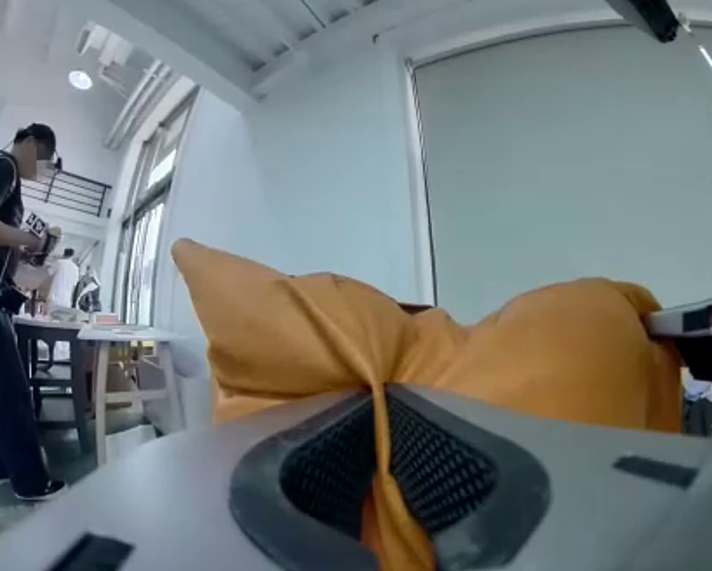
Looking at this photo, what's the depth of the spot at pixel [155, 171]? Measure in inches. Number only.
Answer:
144.9
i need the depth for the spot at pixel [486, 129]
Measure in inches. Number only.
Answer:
38.0
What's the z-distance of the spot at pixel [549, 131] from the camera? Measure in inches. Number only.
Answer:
32.4
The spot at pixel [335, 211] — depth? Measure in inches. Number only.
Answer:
44.7
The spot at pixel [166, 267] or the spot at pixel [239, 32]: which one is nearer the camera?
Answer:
spot at pixel [239, 32]
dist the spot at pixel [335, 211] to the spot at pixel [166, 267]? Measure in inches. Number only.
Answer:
71.4
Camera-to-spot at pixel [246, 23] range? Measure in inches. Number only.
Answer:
43.0
